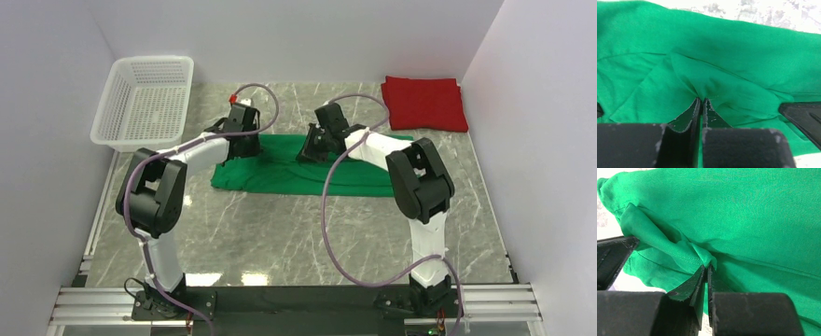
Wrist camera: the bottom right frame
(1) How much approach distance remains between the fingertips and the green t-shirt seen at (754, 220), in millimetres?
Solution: 18 mm
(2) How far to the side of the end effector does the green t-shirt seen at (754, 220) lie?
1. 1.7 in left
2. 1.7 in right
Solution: 2
